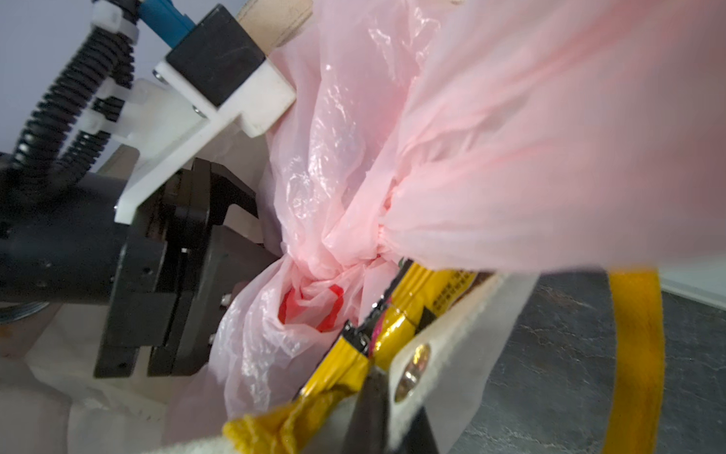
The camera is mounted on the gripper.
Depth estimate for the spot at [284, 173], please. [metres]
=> 0.136
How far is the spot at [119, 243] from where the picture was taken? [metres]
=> 0.142
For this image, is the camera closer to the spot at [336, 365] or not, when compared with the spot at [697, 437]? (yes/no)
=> Yes.
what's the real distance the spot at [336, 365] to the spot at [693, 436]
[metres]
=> 0.242
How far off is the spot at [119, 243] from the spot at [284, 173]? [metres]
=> 0.073
